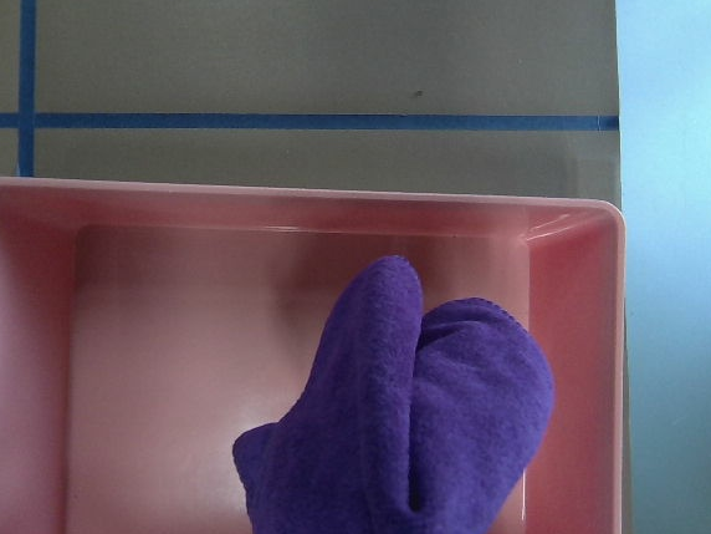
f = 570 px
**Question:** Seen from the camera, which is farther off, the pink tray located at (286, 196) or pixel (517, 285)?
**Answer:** pixel (517, 285)

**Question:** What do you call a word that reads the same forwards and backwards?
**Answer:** A palindrome

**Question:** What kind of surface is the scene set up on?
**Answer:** It is a flat grey-brown surface marked with strips of blue tape.

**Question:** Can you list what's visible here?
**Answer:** I can see a purple cloth, a pink tray, and blue tape lines on a grey-brown surface.

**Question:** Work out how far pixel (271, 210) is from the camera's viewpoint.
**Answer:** approx. 13.0 inches

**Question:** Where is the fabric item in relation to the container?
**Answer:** The purple cloth is in or just above the pink tray.

